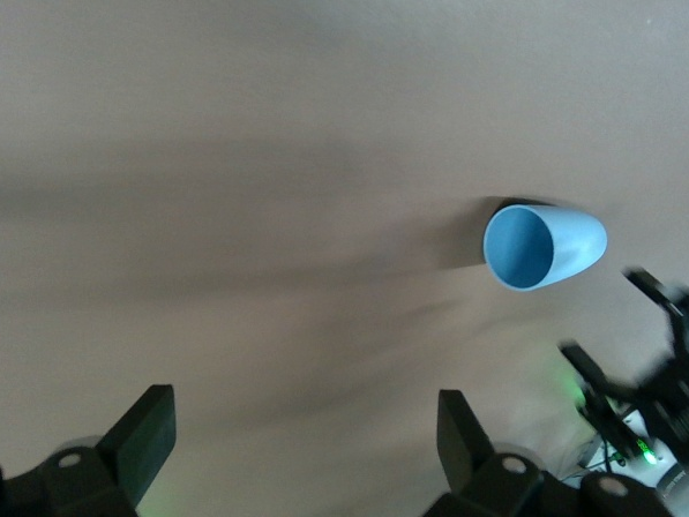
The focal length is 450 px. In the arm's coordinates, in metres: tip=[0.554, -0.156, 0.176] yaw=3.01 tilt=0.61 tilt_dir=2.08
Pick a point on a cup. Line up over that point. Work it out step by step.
Cup: at (537, 246)
Where the gripper would land: (211, 200)
Error right in the image ≈ 0.306 m
Error up in the image ≈ -0.110 m
Image right, in the arm's axes = (cos(yaw), sin(yaw)) = (cos(3.01), sin(3.01)) = (-0.991, 0.131)
Image up, in the arm's axes = (-sin(yaw), cos(yaw)) = (-0.131, -0.991)
Move = error right × image right + error up × image up = 0.306 × (-0.991, 0.131) + (-0.110) × (-0.131, -0.991) = (-0.289, 0.149) m
Target = tip + move = (0.554, -0.156) + (-0.289, 0.149) = (0.265, -0.007) m
Length of the move = √((-0.289)² + 0.149²) = 0.325 m
Lined up before the move (within 0.02 m)? 0.325 ≥ 0.02, so no
